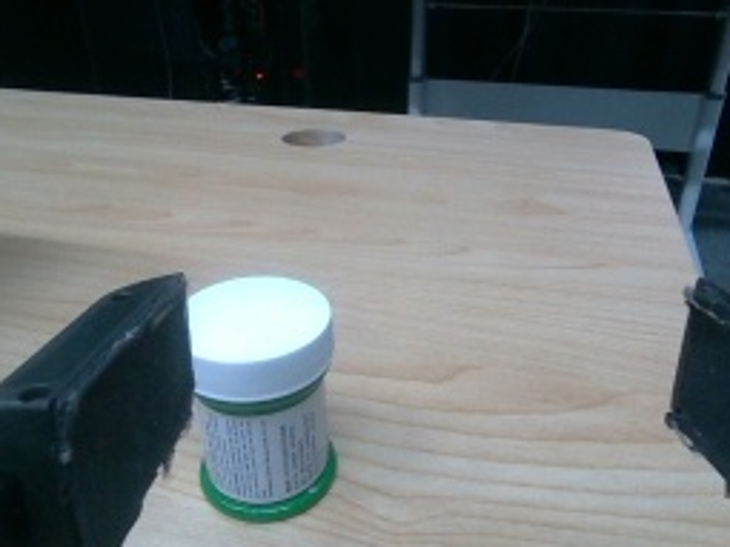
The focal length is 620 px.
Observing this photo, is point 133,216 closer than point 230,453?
No

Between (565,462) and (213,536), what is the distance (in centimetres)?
10.4

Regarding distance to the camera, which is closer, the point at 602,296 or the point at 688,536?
the point at 688,536

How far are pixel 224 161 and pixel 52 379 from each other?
0.39 m

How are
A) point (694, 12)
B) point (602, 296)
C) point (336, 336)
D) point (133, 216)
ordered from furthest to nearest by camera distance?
1. point (694, 12)
2. point (133, 216)
3. point (602, 296)
4. point (336, 336)

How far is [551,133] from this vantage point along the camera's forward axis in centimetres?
50.2

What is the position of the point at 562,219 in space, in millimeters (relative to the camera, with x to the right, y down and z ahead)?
(112, -31, 350)

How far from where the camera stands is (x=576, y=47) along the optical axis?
75.20 inches

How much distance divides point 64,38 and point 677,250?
7.638ft

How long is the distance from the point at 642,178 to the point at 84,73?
2278 millimetres

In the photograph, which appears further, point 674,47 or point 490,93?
point 674,47

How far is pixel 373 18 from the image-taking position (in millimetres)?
2039

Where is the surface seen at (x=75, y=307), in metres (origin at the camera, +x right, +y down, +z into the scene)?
(-0.123, 0.015, 0.266)

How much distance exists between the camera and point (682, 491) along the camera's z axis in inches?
6.92

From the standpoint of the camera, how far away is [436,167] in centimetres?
42.6

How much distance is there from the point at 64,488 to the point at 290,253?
250 millimetres

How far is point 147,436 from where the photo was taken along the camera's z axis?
0.08 meters

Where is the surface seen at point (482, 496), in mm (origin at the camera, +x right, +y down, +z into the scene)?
(33, 63, 175)

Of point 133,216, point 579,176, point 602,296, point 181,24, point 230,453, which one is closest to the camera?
point 230,453

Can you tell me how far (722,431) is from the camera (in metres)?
0.09

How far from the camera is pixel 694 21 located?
1808mm

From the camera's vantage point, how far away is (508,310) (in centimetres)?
26.4

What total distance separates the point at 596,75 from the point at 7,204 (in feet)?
6.26
